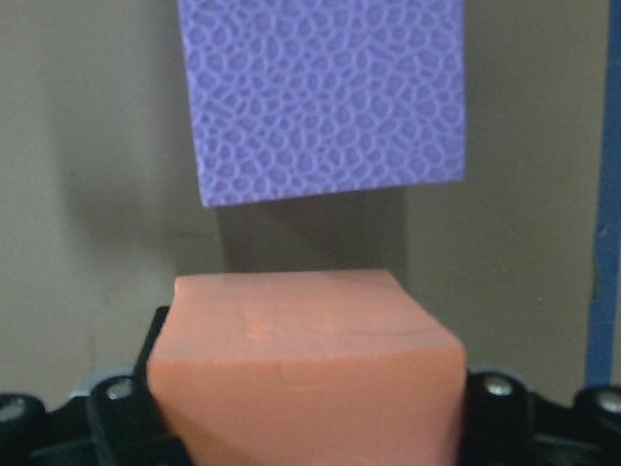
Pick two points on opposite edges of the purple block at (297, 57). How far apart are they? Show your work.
Physical span ≈ 5.6 cm
Endpoints: (185, 59), (463, 55)
Apparent span = √((463 − 185)² + (59 − 55)²) = 278 px
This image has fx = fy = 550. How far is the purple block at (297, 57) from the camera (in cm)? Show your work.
Distance = focal length × physical span ÷ apparent span = 550 × 5.6 ÷ 278 = 11.1 cm
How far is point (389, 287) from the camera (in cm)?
14.1
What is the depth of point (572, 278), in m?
0.180
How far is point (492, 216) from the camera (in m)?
0.175
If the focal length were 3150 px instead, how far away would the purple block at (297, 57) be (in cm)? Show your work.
Distance = focal length × physical span ÷ apparent span = 3150 × 5.6 ÷ 278 = 63.5 cm
